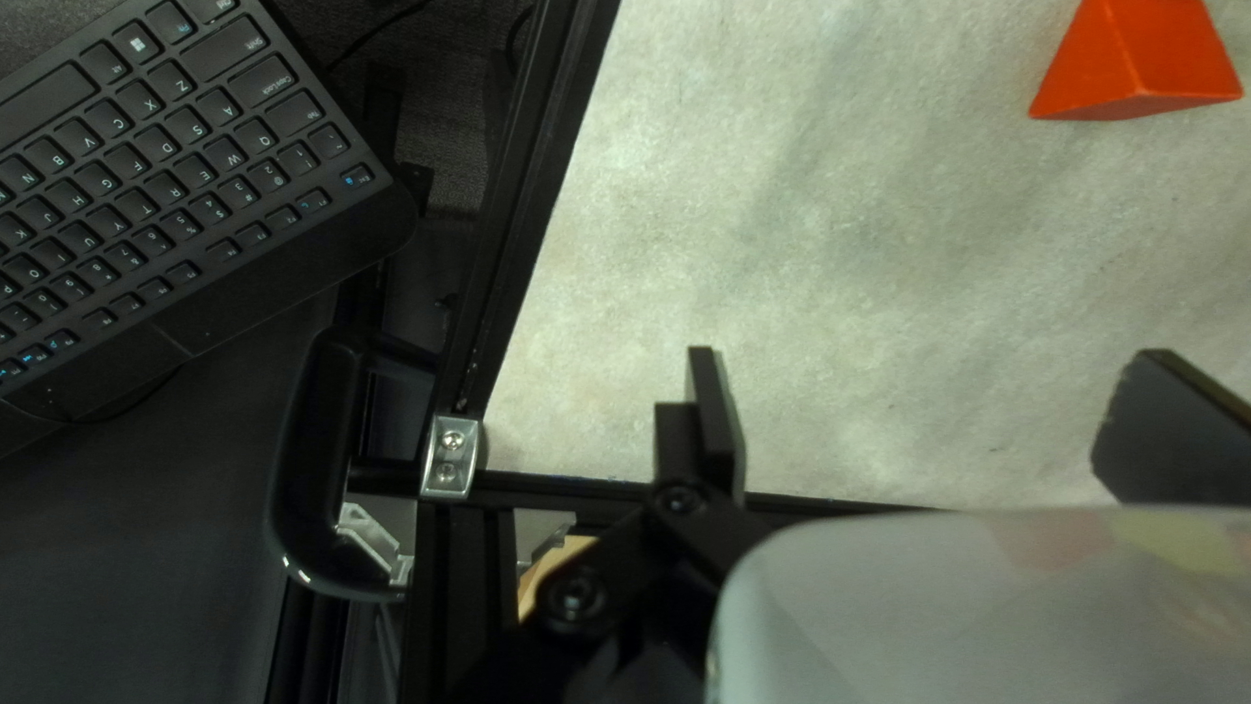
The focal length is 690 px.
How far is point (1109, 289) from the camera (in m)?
0.307
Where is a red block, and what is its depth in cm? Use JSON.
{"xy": [1140, 64], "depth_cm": 20.1}
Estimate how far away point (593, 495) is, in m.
0.313
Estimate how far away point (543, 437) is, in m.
0.299
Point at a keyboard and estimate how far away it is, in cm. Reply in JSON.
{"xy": [202, 196], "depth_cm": 36.4}
